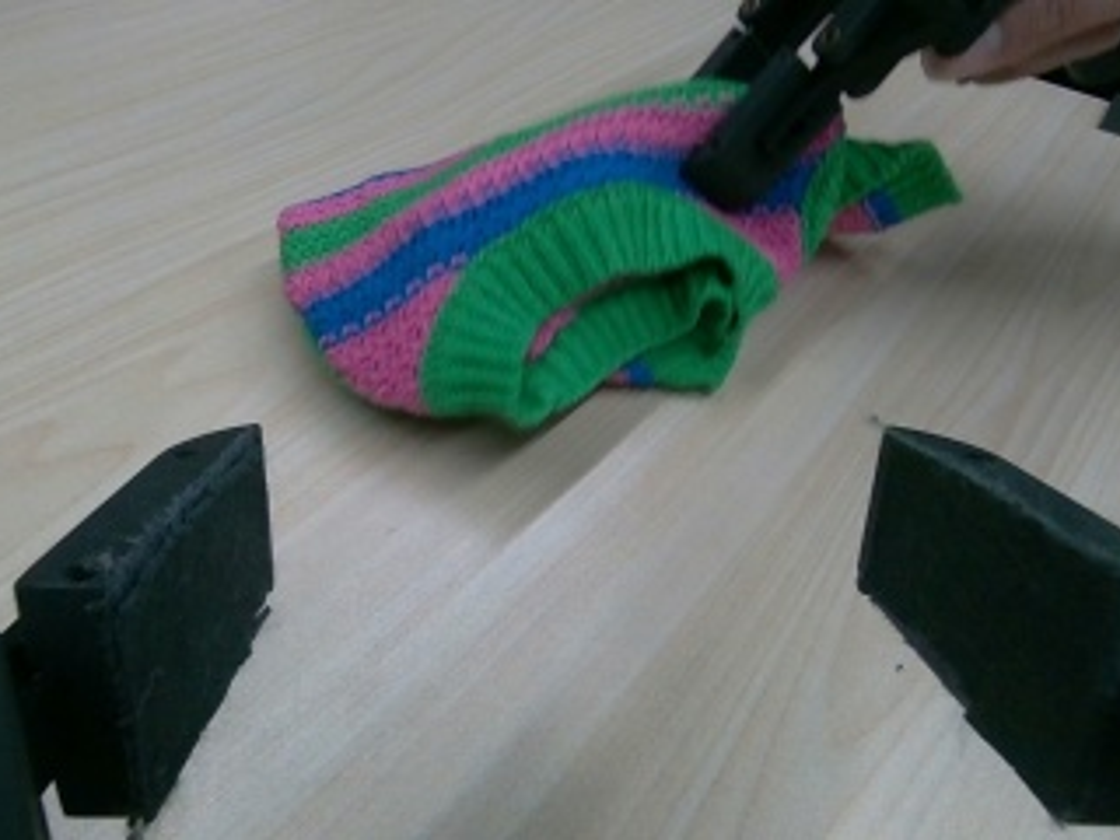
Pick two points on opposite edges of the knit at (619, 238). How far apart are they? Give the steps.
Physical size ≈ 7.7 cm
Endpoints: (578, 113), (669, 385)
Size in pixels = √((669 − 578)² + (385 − 113)²) = 287 px
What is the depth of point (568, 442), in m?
0.20
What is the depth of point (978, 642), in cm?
7.7
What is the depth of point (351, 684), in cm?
15.4
